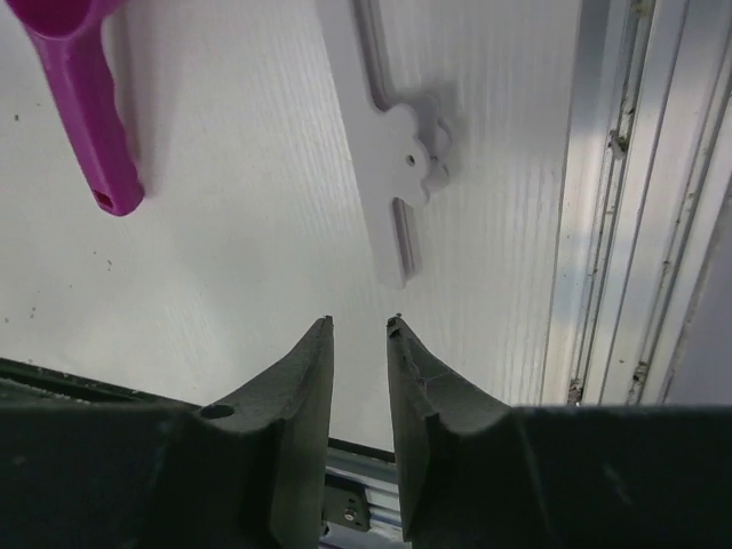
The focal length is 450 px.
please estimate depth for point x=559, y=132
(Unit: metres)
~0.180 metres.
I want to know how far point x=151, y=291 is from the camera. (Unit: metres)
~0.344 metres.
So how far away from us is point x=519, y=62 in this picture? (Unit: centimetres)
~17.1 centimetres.
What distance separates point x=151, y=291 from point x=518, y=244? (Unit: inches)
~10.8 inches.
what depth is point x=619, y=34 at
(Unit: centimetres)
~16.5 centimetres.
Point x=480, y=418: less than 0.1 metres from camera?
Yes.
